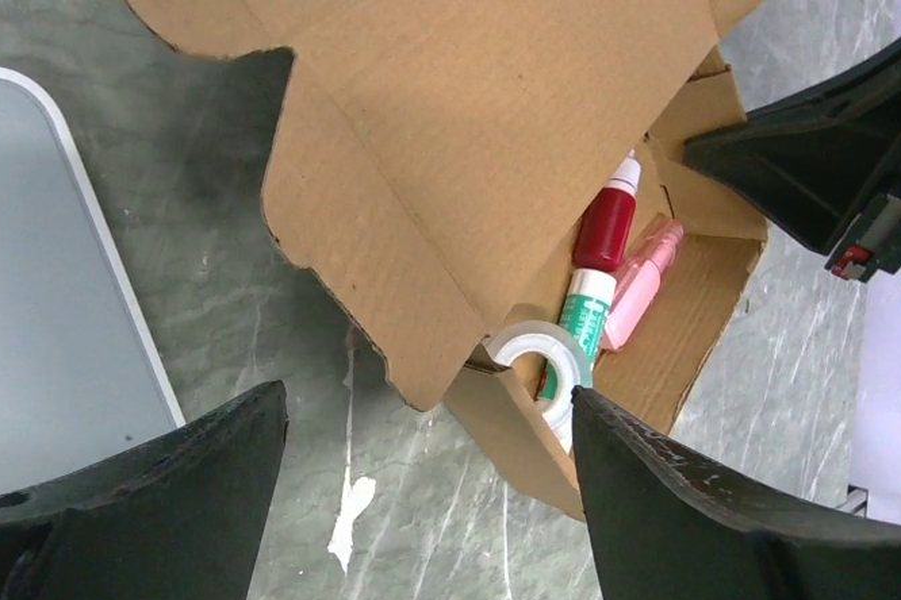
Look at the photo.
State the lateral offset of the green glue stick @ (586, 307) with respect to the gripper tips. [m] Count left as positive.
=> -0.063
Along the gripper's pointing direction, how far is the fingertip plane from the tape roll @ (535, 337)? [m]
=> 0.065
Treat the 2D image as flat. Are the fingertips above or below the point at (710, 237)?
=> below
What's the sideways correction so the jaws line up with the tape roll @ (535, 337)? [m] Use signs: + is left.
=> -0.039
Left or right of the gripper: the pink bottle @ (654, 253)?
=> right
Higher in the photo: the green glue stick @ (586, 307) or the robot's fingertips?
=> the green glue stick @ (586, 307)
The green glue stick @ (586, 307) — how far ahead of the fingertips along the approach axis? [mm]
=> 86
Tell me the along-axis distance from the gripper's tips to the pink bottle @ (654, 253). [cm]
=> 13.4
